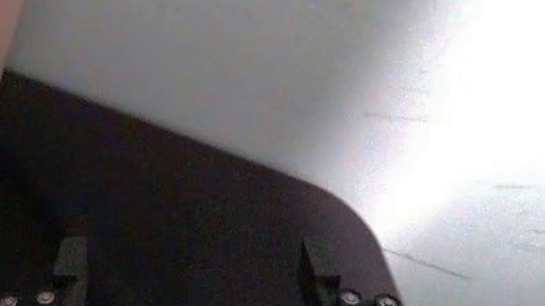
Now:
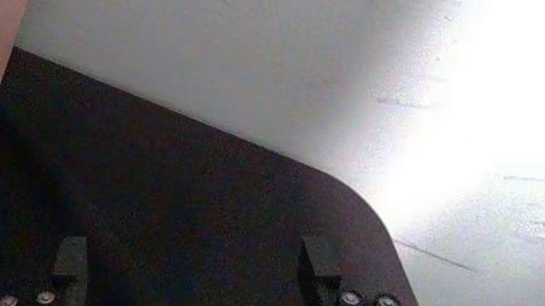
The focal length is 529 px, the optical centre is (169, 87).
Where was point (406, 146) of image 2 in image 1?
[395, 157]
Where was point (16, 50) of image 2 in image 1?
[10, 72]
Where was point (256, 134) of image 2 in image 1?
[247, 148]
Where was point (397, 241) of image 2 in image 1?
[388, 250]
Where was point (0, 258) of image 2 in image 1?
out of view
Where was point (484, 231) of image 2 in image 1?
[476, 240]
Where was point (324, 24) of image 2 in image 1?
[309, 41]
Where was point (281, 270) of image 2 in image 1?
[270, 283]
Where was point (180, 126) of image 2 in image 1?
[170, 142]
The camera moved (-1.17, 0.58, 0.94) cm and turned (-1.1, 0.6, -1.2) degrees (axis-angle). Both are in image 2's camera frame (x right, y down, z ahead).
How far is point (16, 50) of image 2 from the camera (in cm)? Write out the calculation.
In image 1: (10, 72)
Lens distortion: small
With the camera's turn undone = (10, 72) rotated by (1.1, -0.6, 1.2) degrees = (4, 58)
Parallax in x = 4 - 16 = -12 px
Pixels from centre = 4 - 169 = -165 px
Depth = (focal length × move right - pixels from centre × move ahead) / parallax = (529 × (-1.17) - (-165) × 0.94) / (-12) = (-618.93 - (-155.1)) / (-12) = -463.83 / (-12) = 38.7 cm
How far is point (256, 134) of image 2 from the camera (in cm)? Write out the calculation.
In image 1: (247, 148)
Lens distortion: small
With the camera's turn undone = (247, 148) rotated by (1.1, -0.6, 1.2) degrees = (240, 139)
Parallax in x = 240 - 256 = -16 px
Pixels from centre = 240 - 169 = 71 px
Depth = (focal length × move right - pixels from centre × move ahead) / parallax = (529 × (-1.17) - 71 × 0.94) / (-16) = (-618.93 - 66.74) / (-16) = -685.67 / (-16) = 42.9 cm
